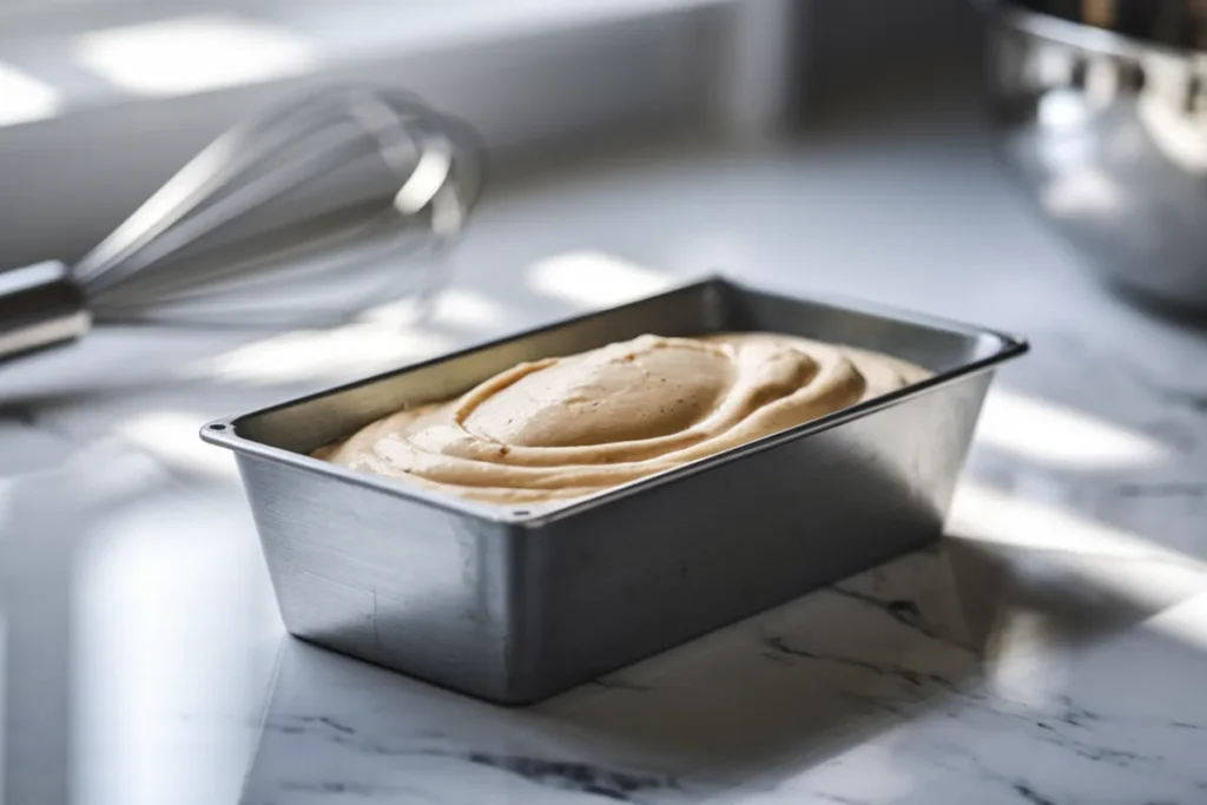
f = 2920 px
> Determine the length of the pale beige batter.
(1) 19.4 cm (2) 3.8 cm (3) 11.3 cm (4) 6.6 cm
1
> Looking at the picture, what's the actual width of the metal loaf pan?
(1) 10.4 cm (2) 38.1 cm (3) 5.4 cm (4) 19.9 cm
1
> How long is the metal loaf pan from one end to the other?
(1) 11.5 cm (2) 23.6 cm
2
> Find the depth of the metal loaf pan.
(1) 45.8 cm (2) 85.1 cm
2
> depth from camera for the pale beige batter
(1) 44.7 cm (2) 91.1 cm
2
